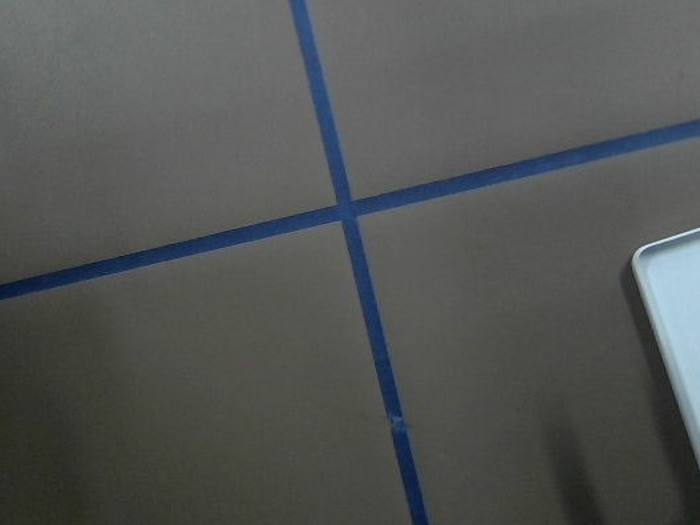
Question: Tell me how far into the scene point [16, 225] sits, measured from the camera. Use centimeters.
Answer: Approximately 40.1cm

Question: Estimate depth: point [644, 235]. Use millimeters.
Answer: Approximately 352mm

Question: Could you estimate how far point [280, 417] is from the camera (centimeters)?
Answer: Approximately 38.1cm

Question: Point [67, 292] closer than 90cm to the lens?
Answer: Yep

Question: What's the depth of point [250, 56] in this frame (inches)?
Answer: Approximately 14.9in

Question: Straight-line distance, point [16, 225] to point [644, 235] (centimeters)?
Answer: Approximately 38.5cm

